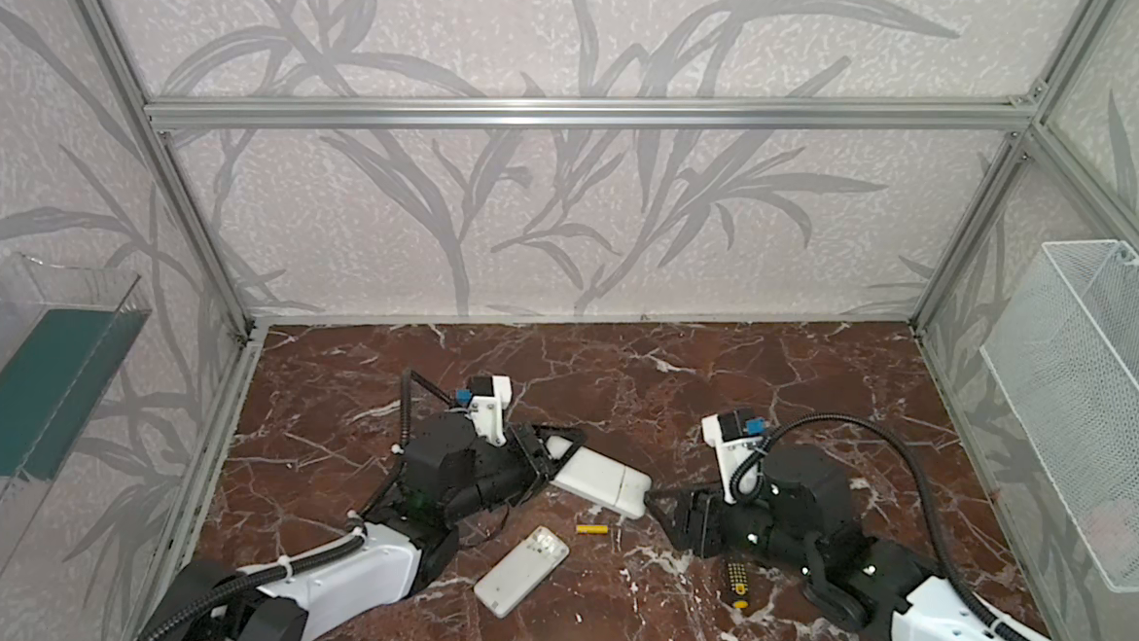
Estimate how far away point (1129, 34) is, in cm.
84.9
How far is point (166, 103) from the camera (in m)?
0.964
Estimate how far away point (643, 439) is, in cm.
109.6
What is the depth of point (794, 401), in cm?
114.6
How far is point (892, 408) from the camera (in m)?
1.131
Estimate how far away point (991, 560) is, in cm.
96.6
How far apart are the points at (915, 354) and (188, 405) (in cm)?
120.0
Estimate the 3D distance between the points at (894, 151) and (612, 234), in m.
0.432
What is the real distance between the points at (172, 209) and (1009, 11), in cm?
116.7
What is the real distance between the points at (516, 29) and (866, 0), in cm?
43.5
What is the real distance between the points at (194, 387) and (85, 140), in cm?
40.9
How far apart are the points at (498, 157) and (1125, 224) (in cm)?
78.9
